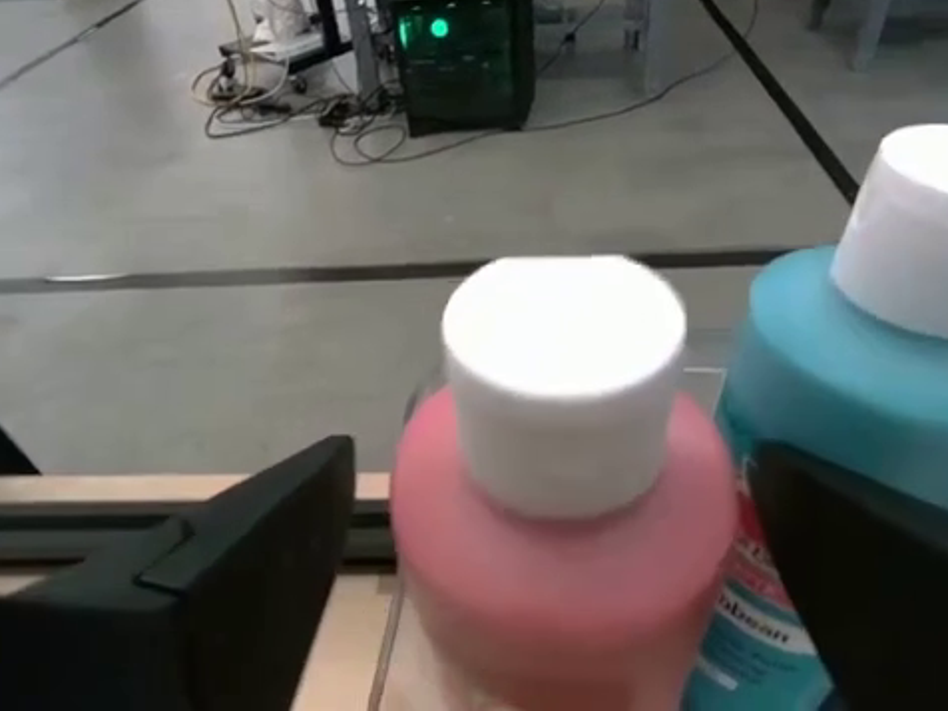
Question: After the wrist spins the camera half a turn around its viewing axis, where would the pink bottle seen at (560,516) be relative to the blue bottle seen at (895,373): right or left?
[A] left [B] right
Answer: B

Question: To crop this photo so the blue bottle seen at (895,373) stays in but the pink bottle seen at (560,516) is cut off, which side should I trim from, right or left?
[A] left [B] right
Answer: A

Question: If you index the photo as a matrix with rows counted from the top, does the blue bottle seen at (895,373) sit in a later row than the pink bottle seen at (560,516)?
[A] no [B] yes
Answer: A

